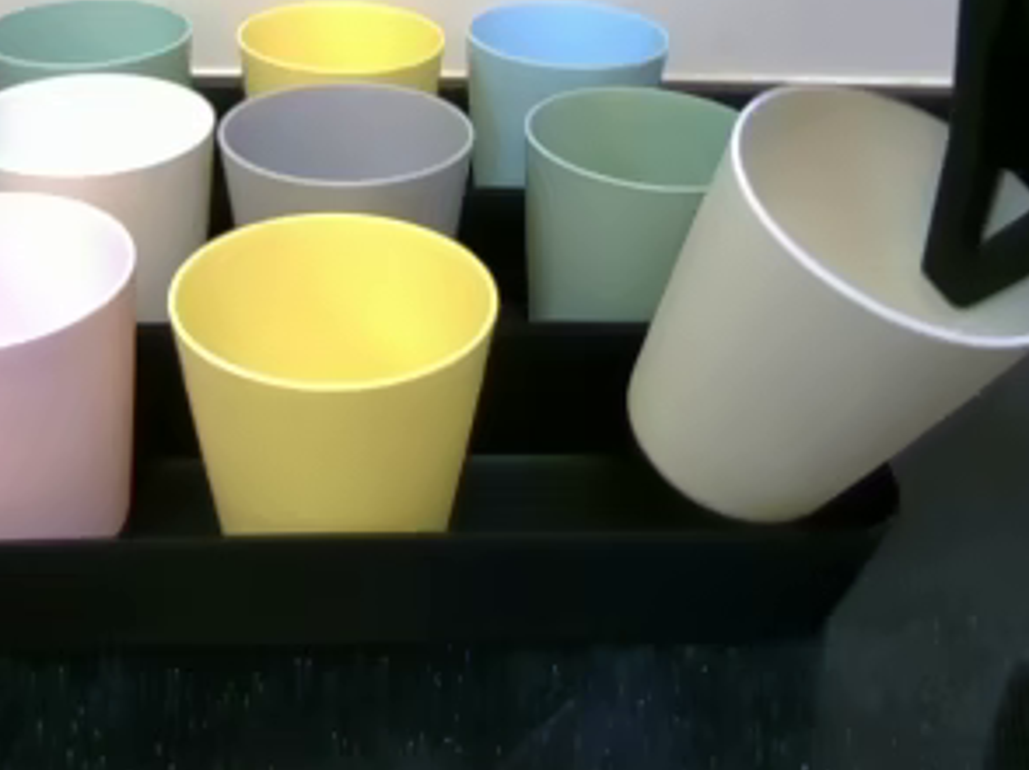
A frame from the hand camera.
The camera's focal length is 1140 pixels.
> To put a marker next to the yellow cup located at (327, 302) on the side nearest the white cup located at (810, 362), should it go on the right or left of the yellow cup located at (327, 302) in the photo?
Right.
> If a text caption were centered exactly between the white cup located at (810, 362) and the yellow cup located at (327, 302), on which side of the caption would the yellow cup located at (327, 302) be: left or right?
Left.
